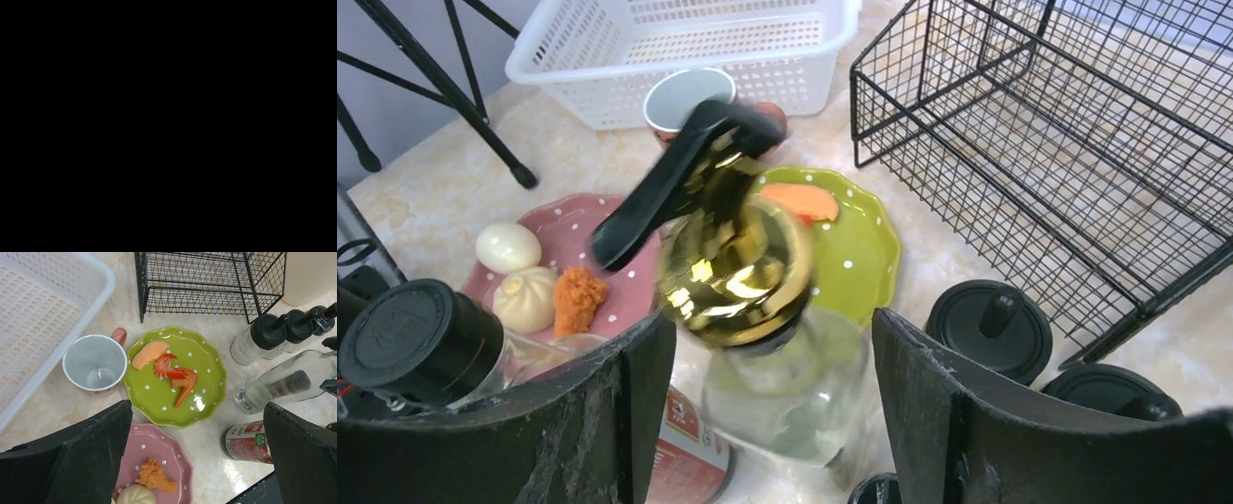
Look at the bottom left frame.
The span of the mug located at column 94, row 363 from edge to edge is 82 mm.
Of the mug located at column 94, row 363 and the green polka-dot plate located at column 205, row 388, the one farther from the camera is the green polka-dot plate.
